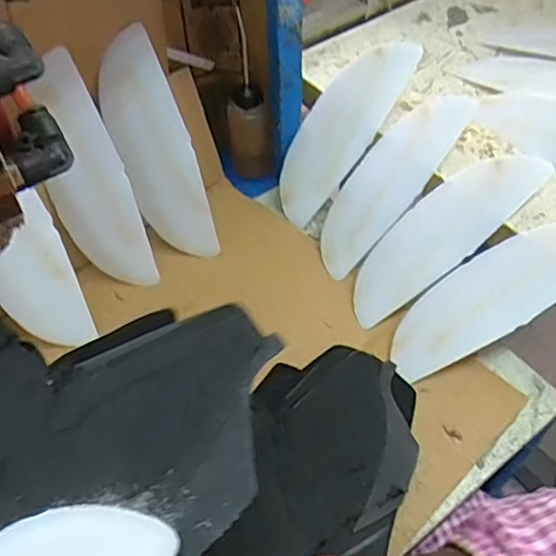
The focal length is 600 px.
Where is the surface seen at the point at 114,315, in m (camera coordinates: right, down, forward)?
(-0.154, 0.036, 0.562)

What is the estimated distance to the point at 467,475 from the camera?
1.540 feet

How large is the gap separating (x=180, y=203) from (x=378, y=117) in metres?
0.23

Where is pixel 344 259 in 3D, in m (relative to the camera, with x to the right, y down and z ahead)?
(0.066, -0.018, 0.590)

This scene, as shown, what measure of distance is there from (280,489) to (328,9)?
63.3 cm

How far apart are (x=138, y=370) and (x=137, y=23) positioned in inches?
14.66

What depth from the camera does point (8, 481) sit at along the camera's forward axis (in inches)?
9.83

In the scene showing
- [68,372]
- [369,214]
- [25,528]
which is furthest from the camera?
[369,214]

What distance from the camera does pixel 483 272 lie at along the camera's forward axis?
52.9cm

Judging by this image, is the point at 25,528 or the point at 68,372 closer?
the point at 25,528

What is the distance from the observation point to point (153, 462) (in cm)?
25.7

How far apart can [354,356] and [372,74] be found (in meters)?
0.32

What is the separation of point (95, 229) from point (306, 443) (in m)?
0.28

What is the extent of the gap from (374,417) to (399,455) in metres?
0.03

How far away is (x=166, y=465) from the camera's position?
25.6 centimetres

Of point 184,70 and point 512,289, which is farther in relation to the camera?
point 184,70

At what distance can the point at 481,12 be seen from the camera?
30.75 inches

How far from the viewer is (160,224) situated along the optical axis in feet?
1.95

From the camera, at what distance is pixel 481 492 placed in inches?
21.18

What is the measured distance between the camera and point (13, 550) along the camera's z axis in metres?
0.24

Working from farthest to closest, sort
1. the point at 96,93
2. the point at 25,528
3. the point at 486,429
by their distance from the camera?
the point at 96,93 → the point at 486,429 → the point at 25,528

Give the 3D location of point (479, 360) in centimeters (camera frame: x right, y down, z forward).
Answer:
(17.9, 7.4, 53.0)

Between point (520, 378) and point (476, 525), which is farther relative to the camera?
point (520, 378)
